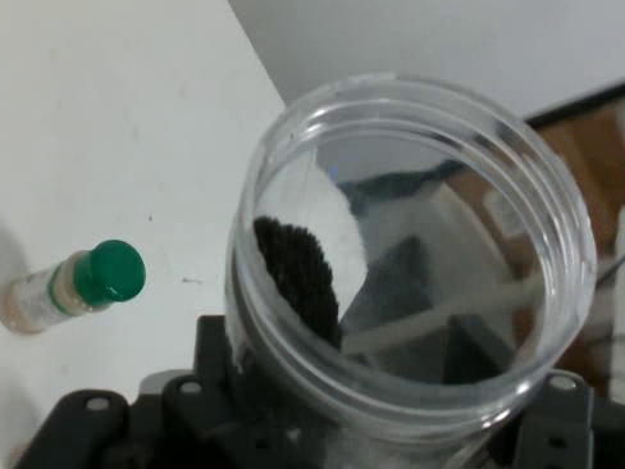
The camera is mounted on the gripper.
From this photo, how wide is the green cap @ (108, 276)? 4.0 centimeters.
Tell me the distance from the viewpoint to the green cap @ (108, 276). 43.0 centimeters.
